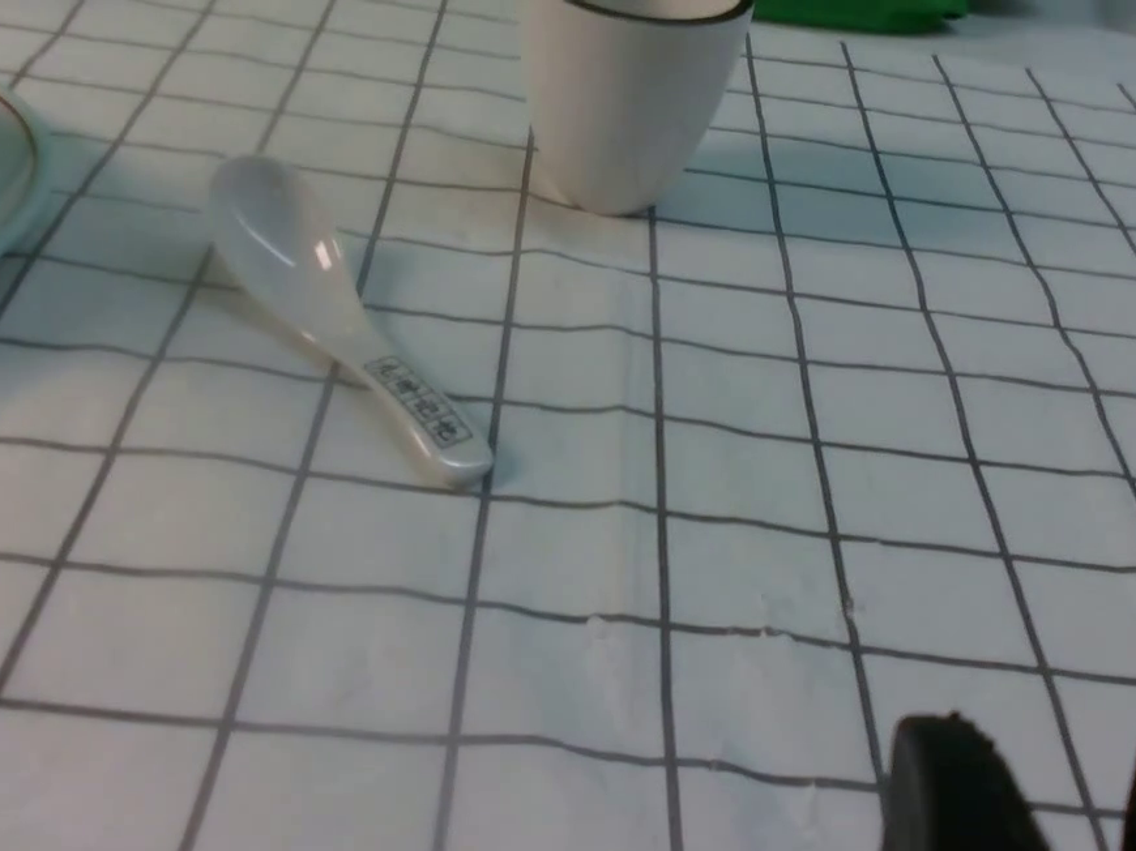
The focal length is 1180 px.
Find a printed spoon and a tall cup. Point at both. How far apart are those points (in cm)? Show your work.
Printed spoon: at (331, 307), depth ≈ 34.5 cm
Tall cup: at (624, 97), depth ≈ 37.9 cm
Offset in the image plane ≈ 11.2 cm
Depth offset = 37.9 - 34.5 = 3.4 cm
Distance = sqrt(offset in the image plane^2 + depth offset^2) = sqrt(11.2^2 + 3.4^2) = 11.7 cm
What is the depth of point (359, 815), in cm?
23.5
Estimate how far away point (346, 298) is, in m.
0.35
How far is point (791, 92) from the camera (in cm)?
52.2
